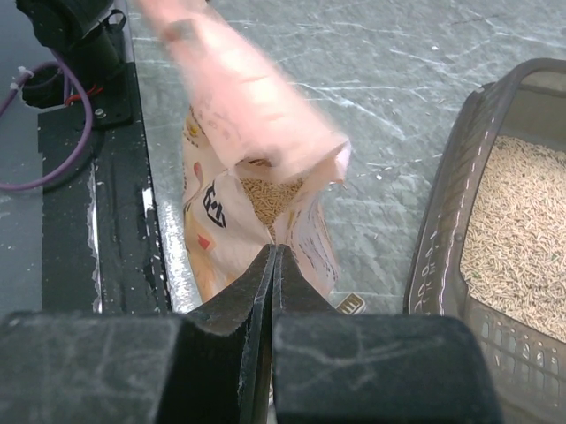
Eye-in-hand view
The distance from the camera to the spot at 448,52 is 0.515m.
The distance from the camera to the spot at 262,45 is 0.518m.
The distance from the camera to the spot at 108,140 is 0.427m.
